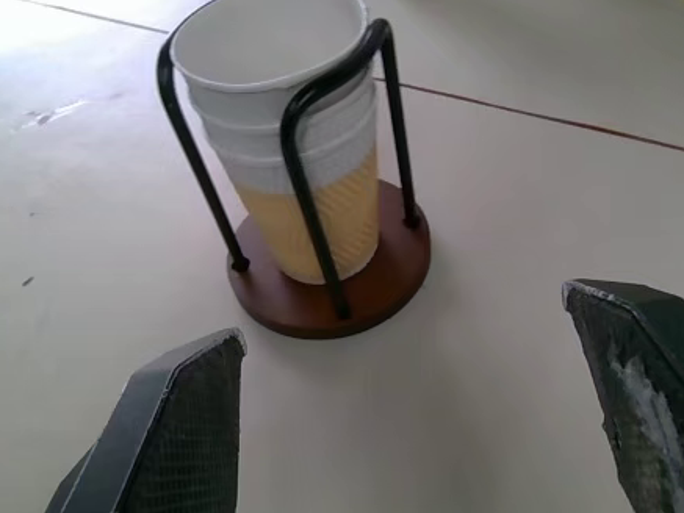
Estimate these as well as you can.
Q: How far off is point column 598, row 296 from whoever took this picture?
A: Estimated at 8.6 centimeters.
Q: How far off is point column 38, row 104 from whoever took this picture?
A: Estimated at 43.5 centimeters.
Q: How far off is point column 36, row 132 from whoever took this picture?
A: Estimated at 40.9 centimeters.
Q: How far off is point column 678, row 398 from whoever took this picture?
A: Estimated at 6.4 centimeters.
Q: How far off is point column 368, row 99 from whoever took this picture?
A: Estimated at 22.6 centimeters.
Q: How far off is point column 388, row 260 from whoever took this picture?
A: Estimated at 29.4 centimeters.
